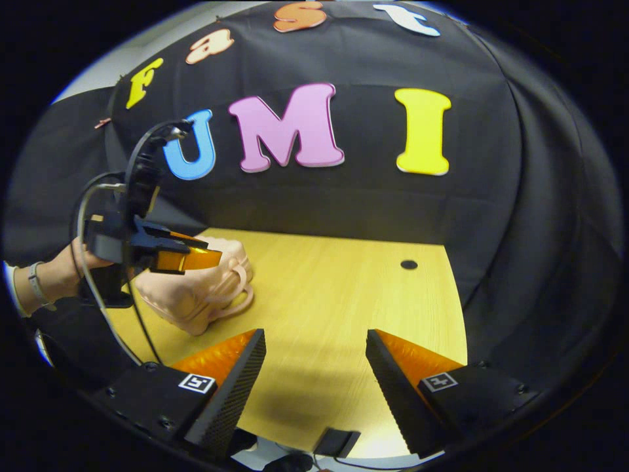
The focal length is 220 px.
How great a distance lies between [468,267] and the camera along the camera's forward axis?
2.255ft

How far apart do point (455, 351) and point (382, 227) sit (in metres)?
0.515

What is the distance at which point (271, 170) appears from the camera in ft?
2.207

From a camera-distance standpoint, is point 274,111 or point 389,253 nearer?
point 274,111

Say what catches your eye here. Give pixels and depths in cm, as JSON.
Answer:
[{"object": "table", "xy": [349, 308], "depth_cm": 49.8}, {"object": "suitcase", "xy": [194, 295], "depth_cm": 39.9}]

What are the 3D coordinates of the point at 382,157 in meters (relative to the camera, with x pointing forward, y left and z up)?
(0.563, -0.202, 0.265)

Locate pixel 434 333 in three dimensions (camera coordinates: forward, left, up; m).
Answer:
(0.379, -0.280, -0.252)

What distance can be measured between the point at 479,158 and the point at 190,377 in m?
0.792

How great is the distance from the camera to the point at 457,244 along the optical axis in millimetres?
652

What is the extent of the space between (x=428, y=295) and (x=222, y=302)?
1.819ft

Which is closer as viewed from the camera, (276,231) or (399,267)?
(399,267)

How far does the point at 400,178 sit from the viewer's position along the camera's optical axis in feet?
1.923

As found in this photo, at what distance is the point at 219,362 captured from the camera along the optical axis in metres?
0.088

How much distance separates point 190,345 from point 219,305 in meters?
0.151

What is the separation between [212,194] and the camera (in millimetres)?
795

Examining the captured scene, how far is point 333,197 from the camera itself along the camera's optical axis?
689 mm

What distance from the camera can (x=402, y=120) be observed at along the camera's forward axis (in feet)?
1.576

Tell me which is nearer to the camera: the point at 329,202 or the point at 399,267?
the point at 399,267
